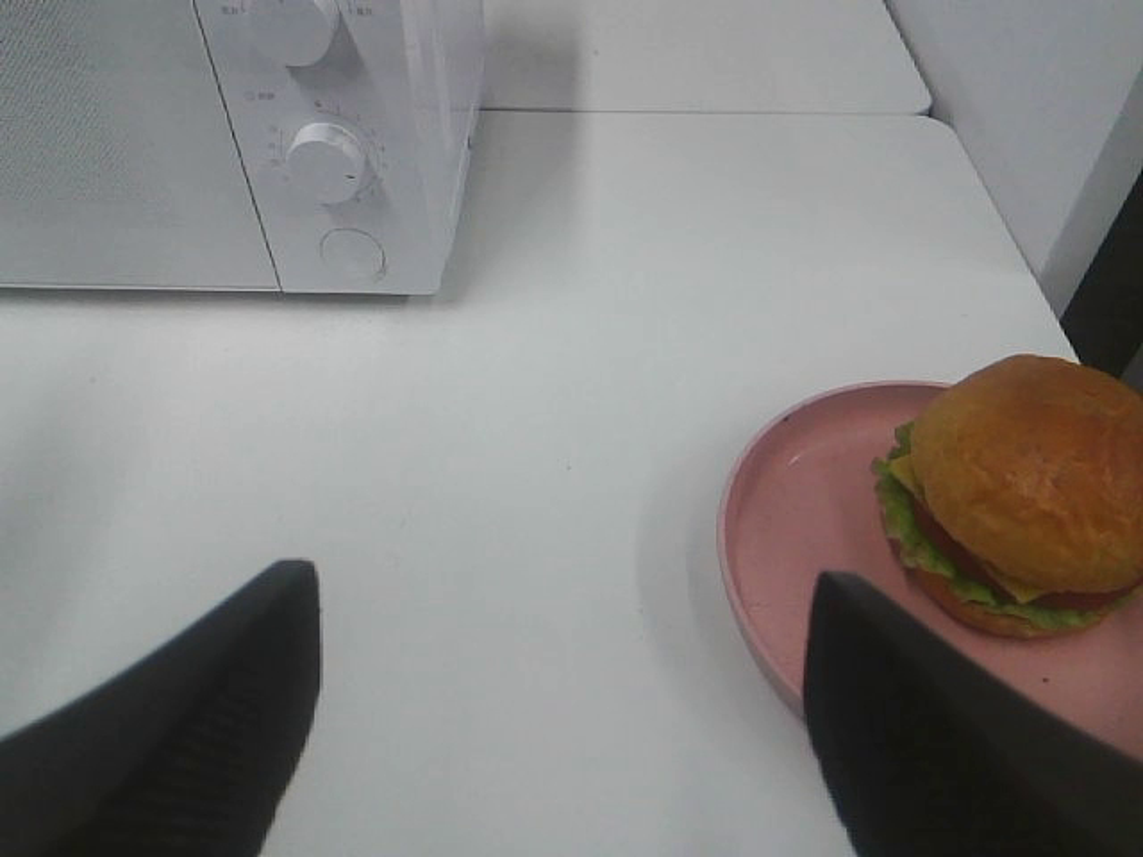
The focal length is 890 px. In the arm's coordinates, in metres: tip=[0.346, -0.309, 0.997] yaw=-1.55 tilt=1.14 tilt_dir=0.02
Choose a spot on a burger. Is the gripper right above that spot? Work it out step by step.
Burger: pixel (1027, 491)
Going straight down, the gripper lands: below the image
Error right in the image ≈ 0.171 m
Error up in the image ≈ 0.139 m
Image right, in the arm's axes = (cos(yaw), sin(yaw)) = (cos(-1.55), sin(-1.55)) = (0.021, -1.000)
Image up, in the arm's axes = (-sin(yaw), cos(yaw)) = (1.000, 0.021)
Move = error right * image right + error up * image up = 0.171 * (0.021, -1.000) + 0.139 * (1.000, 0.021) = (0.143, -0.168) m
Target = tip + move = (0.346, -0.309) + (0.143, -0.168) = (0.489, -0.477) m
Distance to move = sqrt(0.143^2 + (-0.168)^2) = 0.221 m
Lined up (within 0.02 m)? 0.221 >= 0.02, so no
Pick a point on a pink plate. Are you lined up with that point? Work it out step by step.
Pink plate: pixel (795, 518)
Going straight down, the gripper lands: below the image
Error right in the image ≈ 0.111 m
Error up in the image ≈ 0.185 m
Image right, in the arm's axes = (cos(yaw), sin(yaw)) = (cos(-1.55), sin(-1.55)) = (0.021, -1.000)
Image up, in the arm's axes = (-sin(yaw), cos(yaw)) = (1.000, 0.021)
Move = error right * image right + error up * image up = 0.111 * (0.021, -1.000) + 0.185 * (1.000, 0.021) = (0.187, -0.107) m
Target = tip + move = (0.346, -0.309) + (0.187, -0.107) = (0.533, -0.416) m
Distance to move = sqrt(0.187^2 + (-0.107)^2) = 0.215 m
Lined up (within 0.02 m)? 0.215 >= 0.02, so no
